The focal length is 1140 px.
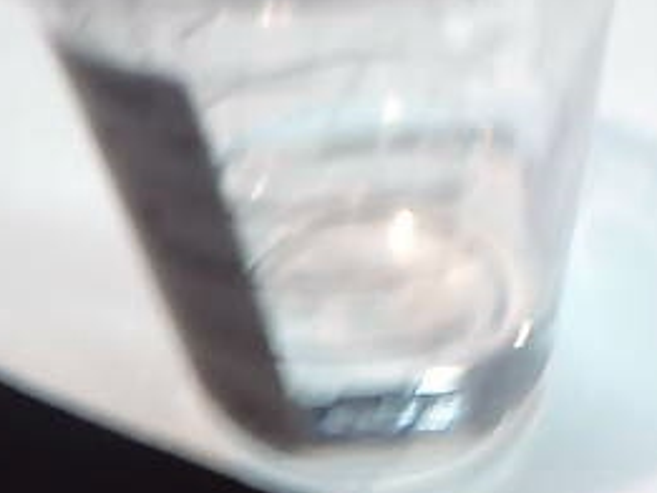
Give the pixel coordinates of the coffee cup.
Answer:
[333,18]

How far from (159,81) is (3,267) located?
0.382ft

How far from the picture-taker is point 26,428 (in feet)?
0.639

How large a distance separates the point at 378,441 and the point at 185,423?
34 millimetres

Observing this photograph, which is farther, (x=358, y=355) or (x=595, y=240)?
(x=595, y=240)

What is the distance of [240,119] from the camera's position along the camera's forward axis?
131 millimetres

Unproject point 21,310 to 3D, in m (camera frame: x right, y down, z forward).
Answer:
(-0.059, 0.012, 0.223)

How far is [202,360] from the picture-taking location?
18.4cm

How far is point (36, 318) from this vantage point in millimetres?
220

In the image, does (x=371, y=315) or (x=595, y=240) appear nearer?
(x=371, y=315)

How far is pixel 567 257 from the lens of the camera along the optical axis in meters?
0.215

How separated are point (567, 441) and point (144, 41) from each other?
0.103 m

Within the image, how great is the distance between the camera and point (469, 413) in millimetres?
189

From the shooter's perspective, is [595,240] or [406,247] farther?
[595,240]

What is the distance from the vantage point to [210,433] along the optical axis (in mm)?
195

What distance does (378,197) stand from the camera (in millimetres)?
145

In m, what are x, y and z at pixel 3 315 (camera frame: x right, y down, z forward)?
(-0.062, 0.013, 0.222)

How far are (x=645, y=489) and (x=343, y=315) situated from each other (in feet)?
0.193
